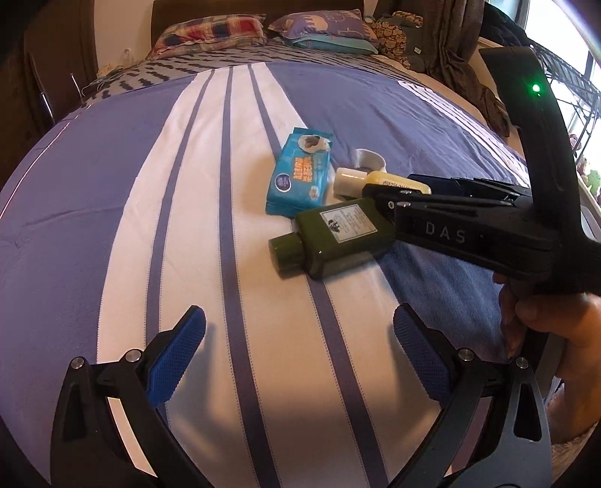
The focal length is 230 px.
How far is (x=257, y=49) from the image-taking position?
77.3 cm

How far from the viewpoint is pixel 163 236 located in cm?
15.0

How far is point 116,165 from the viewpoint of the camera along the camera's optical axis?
0.201 meters

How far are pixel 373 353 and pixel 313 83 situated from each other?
1.617ft

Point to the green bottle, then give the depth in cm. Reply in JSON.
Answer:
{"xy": [334, 236], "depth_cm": 13.4}

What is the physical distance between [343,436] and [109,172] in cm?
32.2

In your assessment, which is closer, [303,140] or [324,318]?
[324,318]

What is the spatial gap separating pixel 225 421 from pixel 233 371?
2.9 cm

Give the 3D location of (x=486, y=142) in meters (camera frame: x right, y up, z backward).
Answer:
(0.479, 0.260, -0.412)

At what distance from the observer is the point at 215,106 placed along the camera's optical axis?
0.300 metres

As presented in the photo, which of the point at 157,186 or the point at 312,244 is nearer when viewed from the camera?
the point at 312,244

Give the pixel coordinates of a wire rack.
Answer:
(573, 87)

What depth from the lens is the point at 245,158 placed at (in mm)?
212

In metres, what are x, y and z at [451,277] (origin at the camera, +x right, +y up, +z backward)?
(0.113, -0.026, -0.148)

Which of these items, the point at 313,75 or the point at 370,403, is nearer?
the point at 370,403

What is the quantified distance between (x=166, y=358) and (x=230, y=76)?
1.872 ft

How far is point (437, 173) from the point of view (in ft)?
0.769

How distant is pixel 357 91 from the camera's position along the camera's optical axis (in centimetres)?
40.1

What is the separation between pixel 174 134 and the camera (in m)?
0.243
